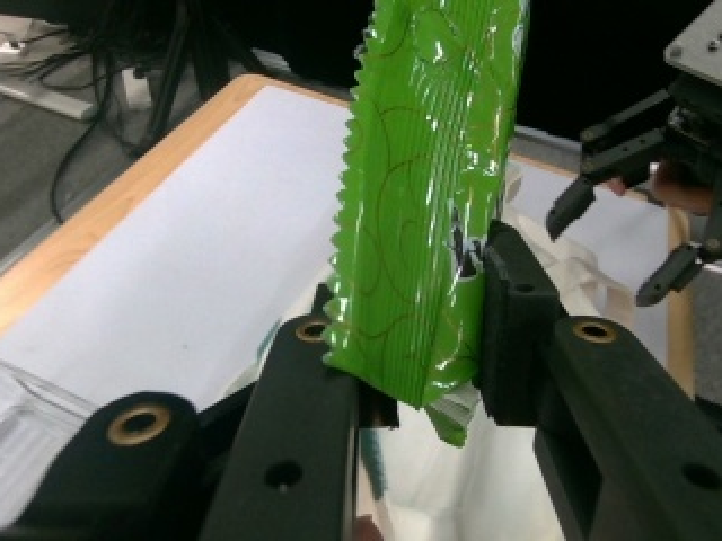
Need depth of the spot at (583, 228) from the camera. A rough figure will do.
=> roughly 50 cm
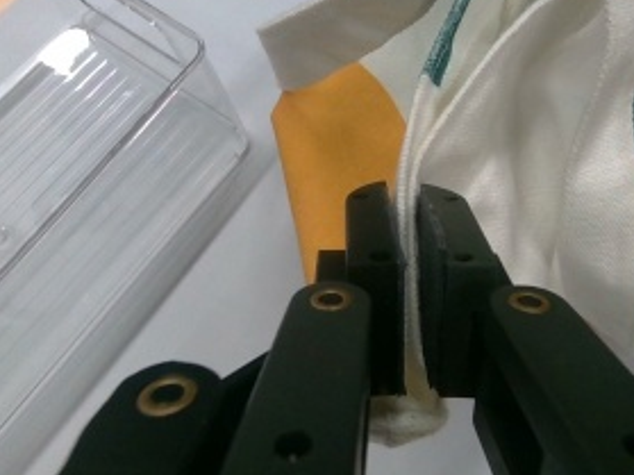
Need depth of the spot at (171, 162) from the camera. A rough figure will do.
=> roughly 29 cm
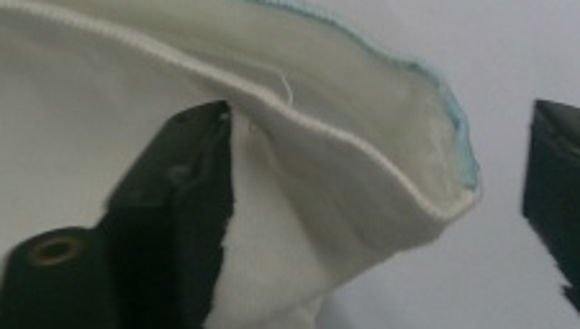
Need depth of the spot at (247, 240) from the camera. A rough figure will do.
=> roughly 11 cm
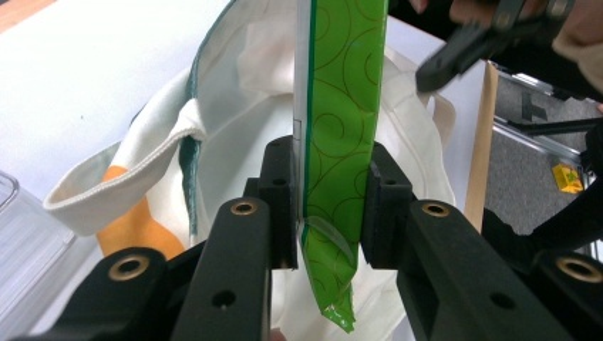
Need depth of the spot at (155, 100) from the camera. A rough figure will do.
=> roughly 22 cm
